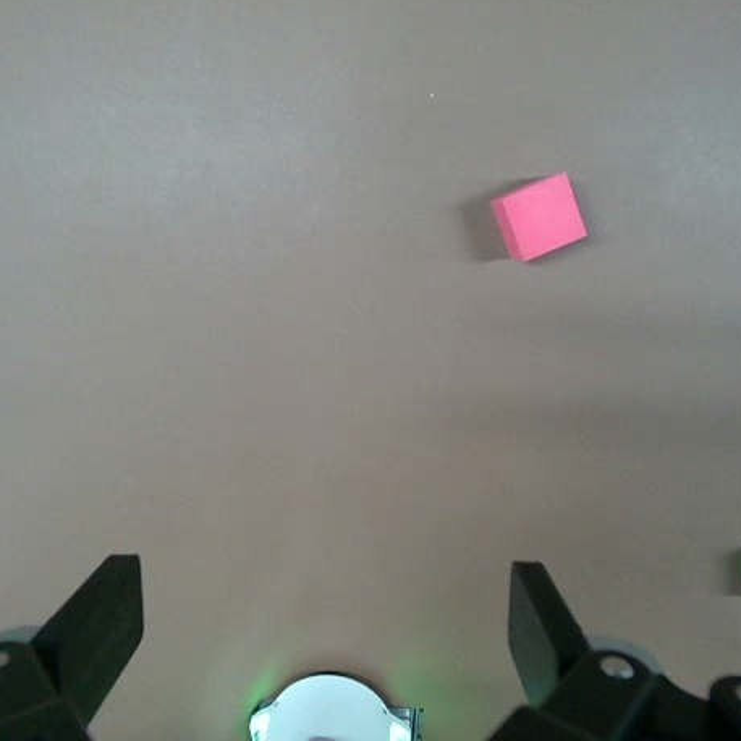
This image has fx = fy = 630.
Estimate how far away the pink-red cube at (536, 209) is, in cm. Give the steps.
Actual size ≈ 6.1 cm
Endpoints: (526, 185), (552, 249)
Size in the image = √((552 - 526)² + (249 - 185)²) = 69 px
Depth = focal length · actual size / size in the image = 630 · 6.1 / 69 = 55.7 cm
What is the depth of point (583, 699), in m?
0.097
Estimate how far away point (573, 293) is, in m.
0.618
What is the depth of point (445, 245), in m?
0.613
